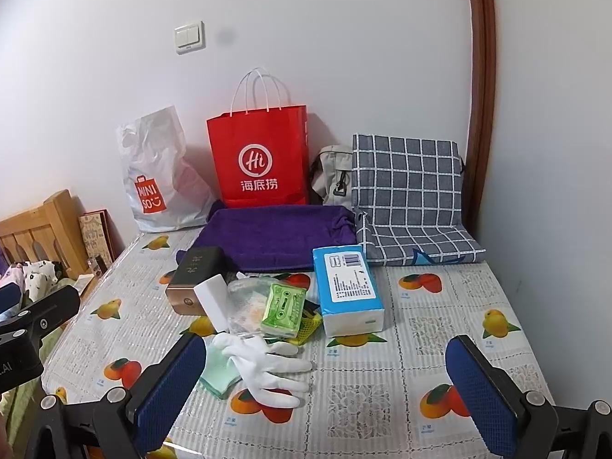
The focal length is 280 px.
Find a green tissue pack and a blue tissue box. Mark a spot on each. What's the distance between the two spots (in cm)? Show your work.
Green tissue pack: at (283, 311), depth ≈ 38.4 cm
Blue tissue box: at (352, 307), depth ≈ 38.8 cm
Gap in the image plane ≈ 9.6 cm
Depth gap = 38.8 - 38.4 = 0.4 cm
Distance = sqrt(gap in the image plane^2 + depth gap^2) = sqrt(9.6^2 + 0.4^2) = 9.6 cm
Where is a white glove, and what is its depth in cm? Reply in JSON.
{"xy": [250, 353], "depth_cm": 34.0}
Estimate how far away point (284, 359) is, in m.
0.346
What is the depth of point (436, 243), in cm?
55.9
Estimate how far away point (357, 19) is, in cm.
54.0
